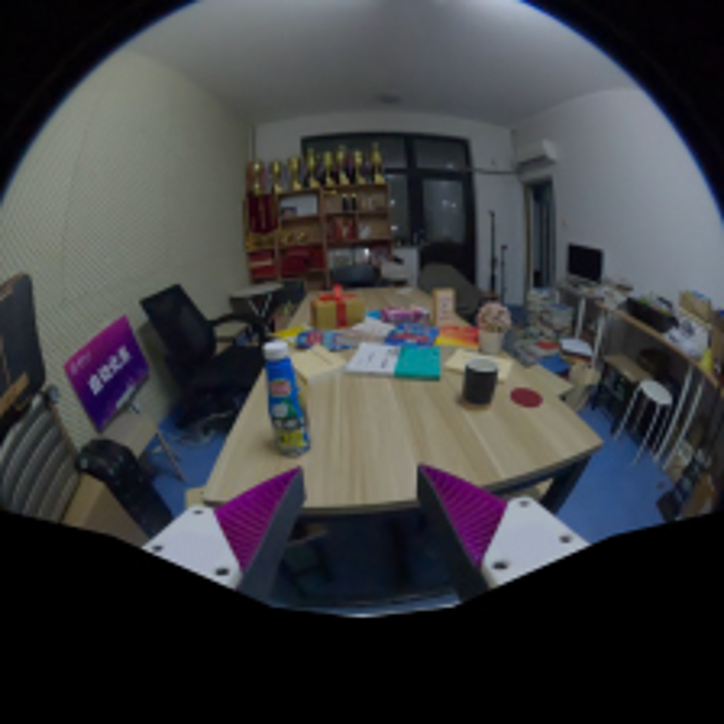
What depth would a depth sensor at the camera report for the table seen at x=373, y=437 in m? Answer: 0.55 m.
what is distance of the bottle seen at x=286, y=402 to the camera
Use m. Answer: 0.46 m.
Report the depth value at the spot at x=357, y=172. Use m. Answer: 2.93 m.
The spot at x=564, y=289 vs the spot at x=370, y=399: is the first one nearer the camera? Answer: Nope.
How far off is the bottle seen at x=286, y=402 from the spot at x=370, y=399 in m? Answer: 0.26 m.
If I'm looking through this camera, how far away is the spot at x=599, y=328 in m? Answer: 1.76 m.
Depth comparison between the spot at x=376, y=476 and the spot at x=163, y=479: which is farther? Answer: The spot at x=163, y=479.
